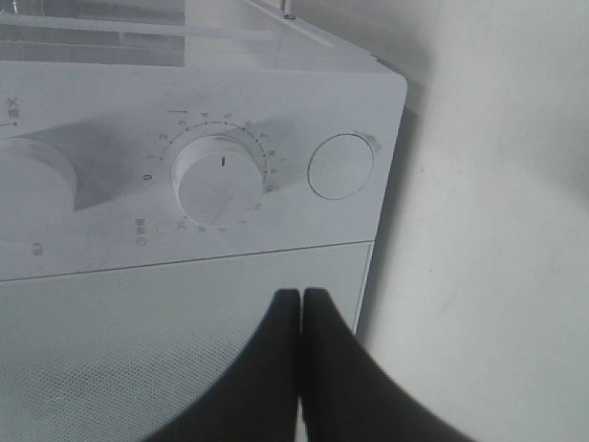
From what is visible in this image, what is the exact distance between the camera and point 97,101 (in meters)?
0.184

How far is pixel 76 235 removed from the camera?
0.209 m

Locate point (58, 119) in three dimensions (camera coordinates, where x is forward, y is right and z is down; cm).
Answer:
(18.2, -9.0, -3.9)

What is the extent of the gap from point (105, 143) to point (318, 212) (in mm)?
107

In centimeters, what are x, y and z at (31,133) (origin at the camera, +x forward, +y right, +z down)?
(18.2, -10.0, -3.3)

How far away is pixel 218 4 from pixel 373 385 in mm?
383

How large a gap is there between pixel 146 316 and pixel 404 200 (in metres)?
0.150

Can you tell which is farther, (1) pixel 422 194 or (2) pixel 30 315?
(1) pixel 422 194

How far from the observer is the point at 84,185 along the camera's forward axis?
19.8 cm

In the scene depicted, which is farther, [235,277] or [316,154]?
[235,277]

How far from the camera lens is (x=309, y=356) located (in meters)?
0.095

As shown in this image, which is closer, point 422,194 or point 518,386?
point 518,386

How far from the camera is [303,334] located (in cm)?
9.8

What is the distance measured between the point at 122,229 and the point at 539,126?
17.6cm

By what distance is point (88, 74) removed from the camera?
178mm

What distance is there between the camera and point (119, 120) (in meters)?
0.190

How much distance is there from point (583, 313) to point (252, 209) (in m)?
0.141

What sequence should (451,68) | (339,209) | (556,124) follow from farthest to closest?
(339,209), (451,68), (556,124)

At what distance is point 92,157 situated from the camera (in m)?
0.194

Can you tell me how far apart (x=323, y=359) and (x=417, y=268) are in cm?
18.5

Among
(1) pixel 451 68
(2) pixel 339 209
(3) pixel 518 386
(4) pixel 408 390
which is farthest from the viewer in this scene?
(4) pixel 408 390

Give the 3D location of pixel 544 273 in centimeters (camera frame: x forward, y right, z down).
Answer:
(18.0, 9.3, 1.9)

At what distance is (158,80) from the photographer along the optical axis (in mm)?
187
